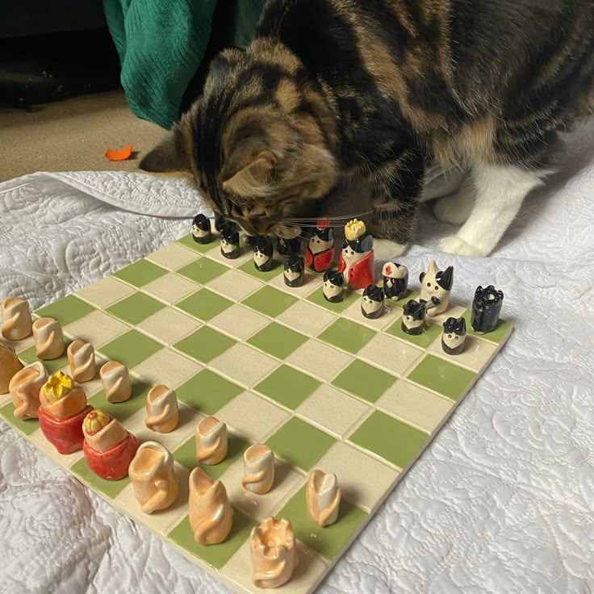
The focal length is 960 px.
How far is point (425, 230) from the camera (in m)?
0.846
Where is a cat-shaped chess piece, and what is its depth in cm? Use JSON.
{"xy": [436, 288], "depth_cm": 67.6}
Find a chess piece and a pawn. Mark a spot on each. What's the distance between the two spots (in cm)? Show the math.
Chess piece: at (63, 412), depth ~ 56.8 cm
Pawn: at (211, 441), depth ~ 56.1 cm
Difference across the image ~ 8.9 cm
Depth difference = 56.8 - 56.1 = 0.7 cm
Straight-line distance = sqrt(difference across the image**2 + depth difference**2) = sqrt(8.9**2 + 0.7**2) = 8.9 cm
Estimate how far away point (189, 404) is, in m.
0.612
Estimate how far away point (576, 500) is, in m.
0.571
